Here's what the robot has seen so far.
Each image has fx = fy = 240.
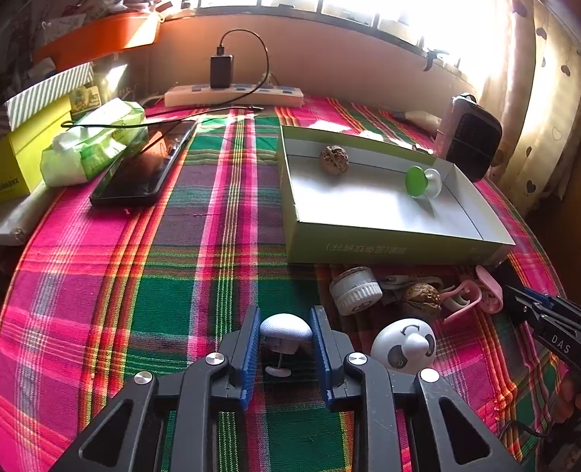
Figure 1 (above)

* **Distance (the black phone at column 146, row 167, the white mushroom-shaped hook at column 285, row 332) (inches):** 8
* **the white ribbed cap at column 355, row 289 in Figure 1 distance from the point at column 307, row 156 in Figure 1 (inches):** 7
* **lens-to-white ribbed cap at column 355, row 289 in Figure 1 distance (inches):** 5
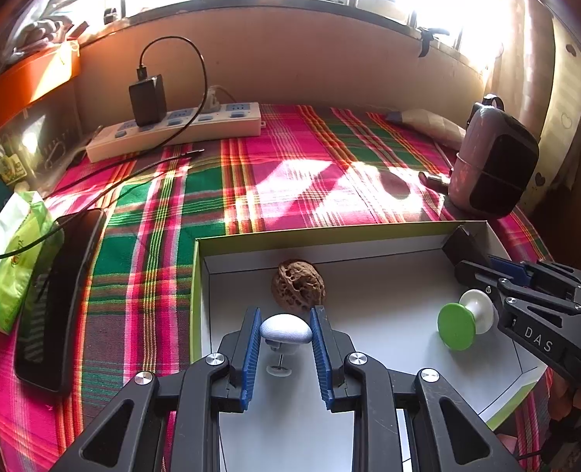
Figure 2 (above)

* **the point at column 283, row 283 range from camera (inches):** 5
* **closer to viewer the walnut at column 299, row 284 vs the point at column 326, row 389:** point at column 326, row 389
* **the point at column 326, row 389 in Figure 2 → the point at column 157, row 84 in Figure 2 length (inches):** 13
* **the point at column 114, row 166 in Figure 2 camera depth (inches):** 9
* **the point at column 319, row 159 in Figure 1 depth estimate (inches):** 9
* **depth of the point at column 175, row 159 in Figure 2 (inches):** 9
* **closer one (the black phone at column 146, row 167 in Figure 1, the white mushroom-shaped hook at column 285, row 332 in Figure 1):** white mushroom-shaped hook
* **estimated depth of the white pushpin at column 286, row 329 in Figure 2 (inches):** 4
